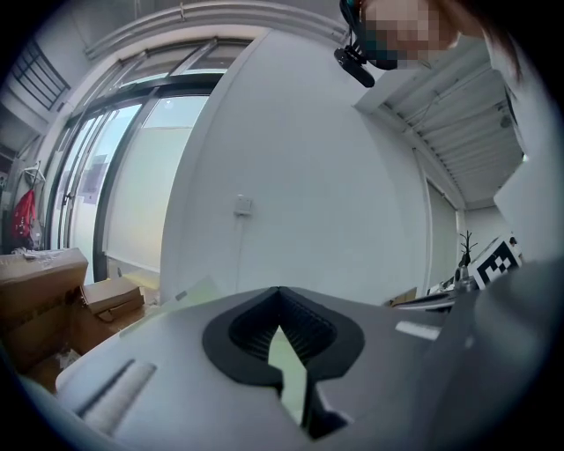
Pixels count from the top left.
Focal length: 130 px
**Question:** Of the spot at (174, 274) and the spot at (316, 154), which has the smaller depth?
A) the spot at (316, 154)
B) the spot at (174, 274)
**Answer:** B

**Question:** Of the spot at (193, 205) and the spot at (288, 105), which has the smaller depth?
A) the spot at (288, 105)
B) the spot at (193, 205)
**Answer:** B

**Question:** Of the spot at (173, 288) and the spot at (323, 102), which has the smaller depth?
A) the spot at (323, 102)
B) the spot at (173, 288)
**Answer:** B

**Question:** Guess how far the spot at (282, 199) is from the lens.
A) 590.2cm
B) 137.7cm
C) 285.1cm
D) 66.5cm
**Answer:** D

